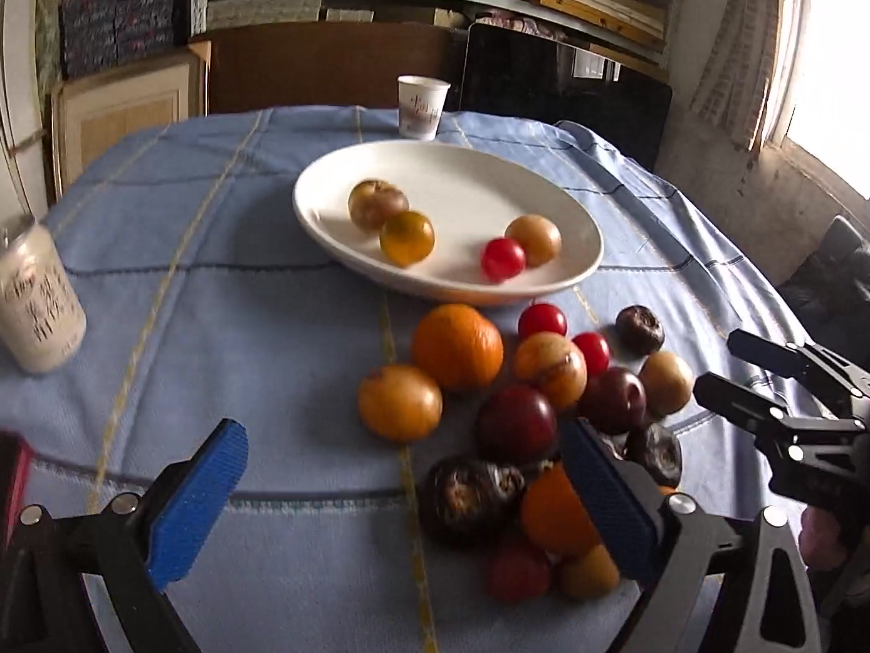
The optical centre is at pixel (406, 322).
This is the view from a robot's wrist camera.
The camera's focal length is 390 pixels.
Where is the paper cup located with respect to the camera? Answer as x, y, z in centimeters, with axes x right, y down, z forward.

(2.3, -29.0, 45.2)

